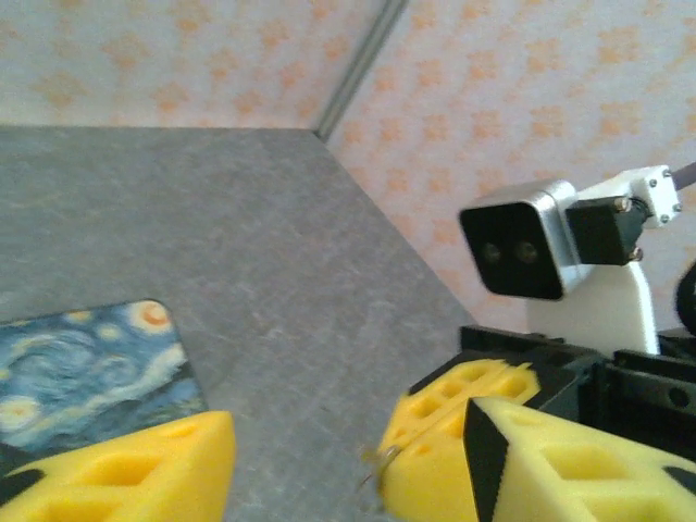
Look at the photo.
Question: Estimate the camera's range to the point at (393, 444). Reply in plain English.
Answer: It's roughly 0.138m from the lens.

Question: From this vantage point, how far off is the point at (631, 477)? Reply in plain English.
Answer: It's 0.061m away.

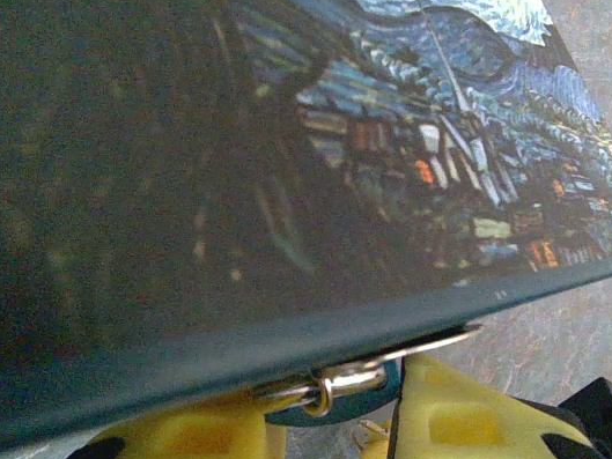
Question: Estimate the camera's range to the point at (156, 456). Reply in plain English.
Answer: It's roughly 0.063m from the lens.

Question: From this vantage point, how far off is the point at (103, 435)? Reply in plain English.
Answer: It's 0.068m away.

